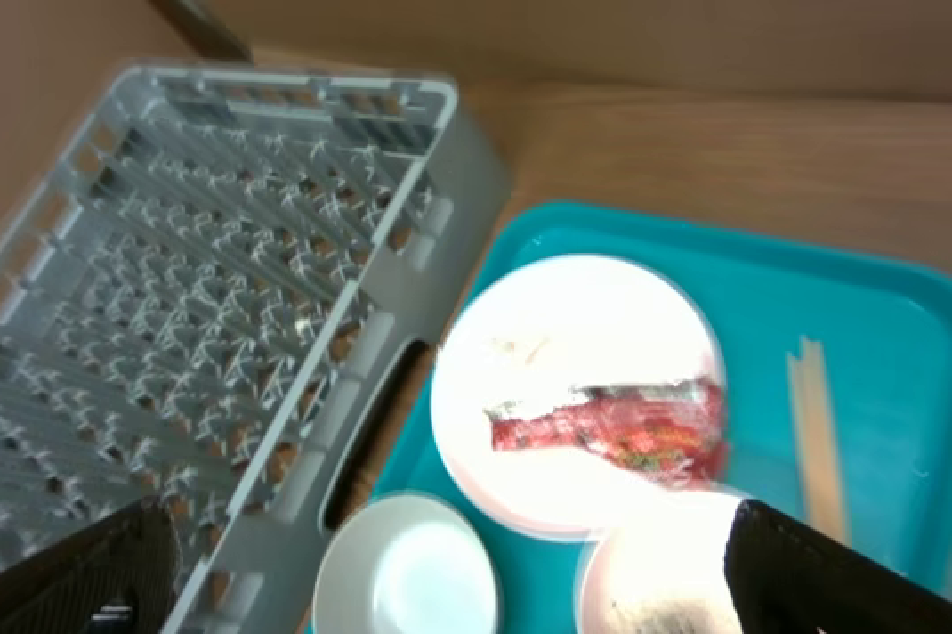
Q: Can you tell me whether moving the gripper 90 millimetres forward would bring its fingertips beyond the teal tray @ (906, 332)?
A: No
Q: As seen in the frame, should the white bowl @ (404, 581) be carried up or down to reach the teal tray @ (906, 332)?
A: up
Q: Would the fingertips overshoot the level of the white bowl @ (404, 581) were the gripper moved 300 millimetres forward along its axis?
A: Yes
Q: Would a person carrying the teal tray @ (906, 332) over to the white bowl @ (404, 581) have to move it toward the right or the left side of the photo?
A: left
